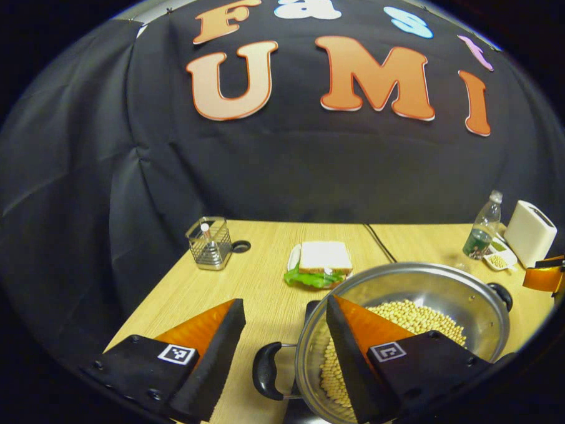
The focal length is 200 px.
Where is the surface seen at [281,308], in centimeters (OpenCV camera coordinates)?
(-0.2, 21.4, 35.1)

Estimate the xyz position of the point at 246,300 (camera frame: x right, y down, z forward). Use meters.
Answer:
(-0.073, 0.208, 0.370)

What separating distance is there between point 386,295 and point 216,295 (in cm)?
33.5

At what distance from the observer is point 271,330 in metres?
0.303

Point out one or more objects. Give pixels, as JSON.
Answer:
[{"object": "sandwich", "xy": [323, 262]}, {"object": "water bottle", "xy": [482, 226]}, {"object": "dark induction cooktop", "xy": [309, 309]}, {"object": "white box", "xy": [530, 233]}, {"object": "wire holder", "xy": [209, 243]}, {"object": "steel pot", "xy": [479, 296]}]

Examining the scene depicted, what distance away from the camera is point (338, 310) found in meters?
0.118

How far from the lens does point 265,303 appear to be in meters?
0.364

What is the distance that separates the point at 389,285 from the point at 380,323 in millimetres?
197

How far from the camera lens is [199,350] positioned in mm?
69

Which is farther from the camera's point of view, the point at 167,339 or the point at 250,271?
the point at 250,271

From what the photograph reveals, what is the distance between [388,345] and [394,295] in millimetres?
242

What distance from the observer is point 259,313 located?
34.1 centimetres

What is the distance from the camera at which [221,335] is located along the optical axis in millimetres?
86

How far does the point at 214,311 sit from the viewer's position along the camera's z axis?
114 mm

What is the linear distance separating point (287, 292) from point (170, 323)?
26.3 centimetres

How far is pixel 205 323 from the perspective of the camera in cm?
9.7

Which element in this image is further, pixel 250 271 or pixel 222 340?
pixel 250 271
